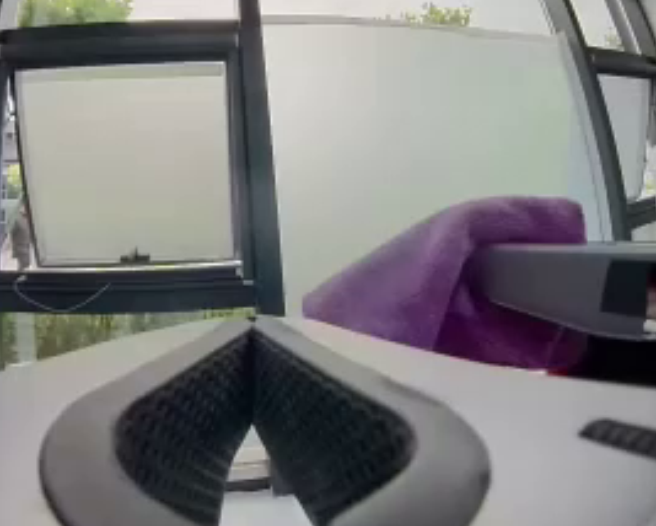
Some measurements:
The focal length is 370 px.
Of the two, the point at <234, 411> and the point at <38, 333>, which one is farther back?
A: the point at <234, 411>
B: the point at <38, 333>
B
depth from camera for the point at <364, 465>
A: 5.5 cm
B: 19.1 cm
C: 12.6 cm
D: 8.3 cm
D
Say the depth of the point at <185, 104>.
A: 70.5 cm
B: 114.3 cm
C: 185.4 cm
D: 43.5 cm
B
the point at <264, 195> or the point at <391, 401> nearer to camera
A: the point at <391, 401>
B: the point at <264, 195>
A
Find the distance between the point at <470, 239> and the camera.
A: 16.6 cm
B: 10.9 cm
A
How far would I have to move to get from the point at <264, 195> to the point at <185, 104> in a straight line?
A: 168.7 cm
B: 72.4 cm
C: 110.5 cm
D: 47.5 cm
D
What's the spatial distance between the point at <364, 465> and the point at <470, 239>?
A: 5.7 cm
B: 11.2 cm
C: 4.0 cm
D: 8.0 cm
B
